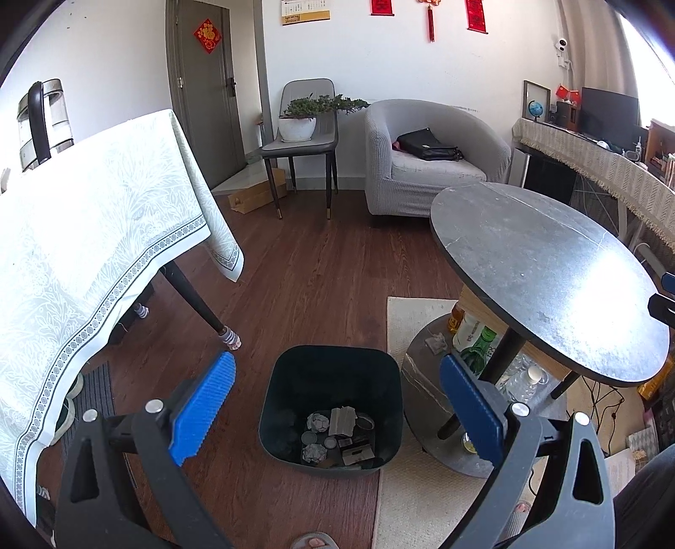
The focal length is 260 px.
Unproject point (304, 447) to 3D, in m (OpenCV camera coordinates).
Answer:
(-0.076, 0.413, 0.543)

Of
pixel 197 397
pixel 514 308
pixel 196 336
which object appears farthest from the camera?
pixel 196 336

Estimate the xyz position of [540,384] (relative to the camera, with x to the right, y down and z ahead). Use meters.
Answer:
(0.516, 0.263, 0.458)

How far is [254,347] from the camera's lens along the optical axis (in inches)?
31.62

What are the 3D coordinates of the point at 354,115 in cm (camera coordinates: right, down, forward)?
(12.1, -105.1, 141.9)

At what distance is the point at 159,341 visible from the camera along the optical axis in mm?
817

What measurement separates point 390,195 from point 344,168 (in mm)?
689

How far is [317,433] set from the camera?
22.42 inches

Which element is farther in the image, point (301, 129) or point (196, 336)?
point (301, 129)

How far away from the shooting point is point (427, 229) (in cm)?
131.9

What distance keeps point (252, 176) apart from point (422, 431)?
2.481 metres

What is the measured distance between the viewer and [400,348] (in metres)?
0.773

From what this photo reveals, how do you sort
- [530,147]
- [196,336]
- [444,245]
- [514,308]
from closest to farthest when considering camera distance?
[514,308]
[444,245]
[196,336]
[530,147]

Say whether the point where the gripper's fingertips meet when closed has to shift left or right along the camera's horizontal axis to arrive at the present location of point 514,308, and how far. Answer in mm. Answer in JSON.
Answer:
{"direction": "right", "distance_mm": 163}

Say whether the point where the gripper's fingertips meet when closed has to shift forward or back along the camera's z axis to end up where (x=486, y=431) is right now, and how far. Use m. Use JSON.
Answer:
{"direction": "back", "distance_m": 0.065}

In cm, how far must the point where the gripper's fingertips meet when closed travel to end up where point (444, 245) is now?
20.4

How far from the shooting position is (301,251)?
1.214 meters

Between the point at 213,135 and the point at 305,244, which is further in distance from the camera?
the point at 213,135

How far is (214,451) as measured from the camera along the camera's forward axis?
0.527 meters

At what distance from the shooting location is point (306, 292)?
0.998m

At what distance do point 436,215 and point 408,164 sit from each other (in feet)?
2.898

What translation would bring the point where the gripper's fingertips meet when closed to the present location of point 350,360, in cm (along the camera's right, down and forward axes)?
(2.9, 12.0, 34.8)

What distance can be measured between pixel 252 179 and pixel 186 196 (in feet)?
6.563

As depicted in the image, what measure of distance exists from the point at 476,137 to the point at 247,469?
5.404 ft

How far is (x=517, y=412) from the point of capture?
0.205 ft

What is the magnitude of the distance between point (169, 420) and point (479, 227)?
0.368 metres

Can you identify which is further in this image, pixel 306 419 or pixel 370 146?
pixel 370 146
